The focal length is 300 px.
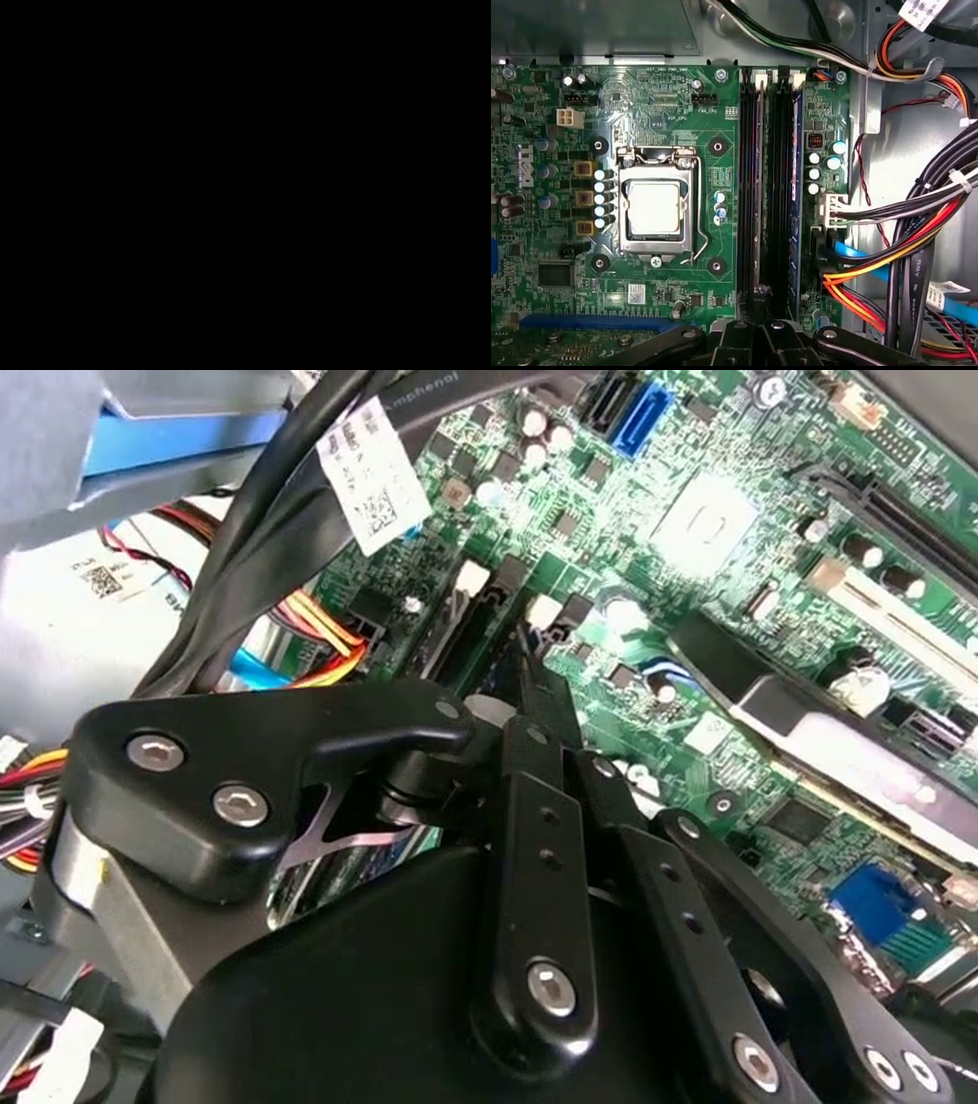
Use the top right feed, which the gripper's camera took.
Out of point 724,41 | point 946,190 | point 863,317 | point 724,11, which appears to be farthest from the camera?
point 724,41

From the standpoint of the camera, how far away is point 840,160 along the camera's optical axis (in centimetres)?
18.3

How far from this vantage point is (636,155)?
0.185 meters

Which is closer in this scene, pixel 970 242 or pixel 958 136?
pixel 958 136

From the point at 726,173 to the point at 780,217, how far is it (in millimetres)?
43

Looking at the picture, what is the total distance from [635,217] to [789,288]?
10.3cm

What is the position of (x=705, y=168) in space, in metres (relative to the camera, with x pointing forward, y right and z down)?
(0.189, -0.017, -0.011)

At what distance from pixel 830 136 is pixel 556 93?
0.173 meters

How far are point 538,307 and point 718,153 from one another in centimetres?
15.5

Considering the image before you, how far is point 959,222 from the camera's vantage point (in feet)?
0.676

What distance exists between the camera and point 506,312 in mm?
196

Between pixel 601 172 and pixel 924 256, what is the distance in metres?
0.179

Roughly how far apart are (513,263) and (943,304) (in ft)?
0.832

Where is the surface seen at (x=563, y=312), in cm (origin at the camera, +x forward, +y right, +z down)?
(19.6, -11.2, 8.2)

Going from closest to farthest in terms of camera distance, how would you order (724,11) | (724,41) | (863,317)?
1. (863,317)
2. (724,11)
3. (724,41)

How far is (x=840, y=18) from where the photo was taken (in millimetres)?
192

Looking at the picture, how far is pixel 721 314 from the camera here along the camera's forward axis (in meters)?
0.194

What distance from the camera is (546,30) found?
6.30 inches

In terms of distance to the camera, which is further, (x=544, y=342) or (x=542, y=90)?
(x=542, y=90)

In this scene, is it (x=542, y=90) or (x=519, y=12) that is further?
(x=542, y=90)

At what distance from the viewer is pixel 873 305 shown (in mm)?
150

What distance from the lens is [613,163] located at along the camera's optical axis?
188 mm

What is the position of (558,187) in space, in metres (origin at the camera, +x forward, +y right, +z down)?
(0.191, -0.112, 0.000)
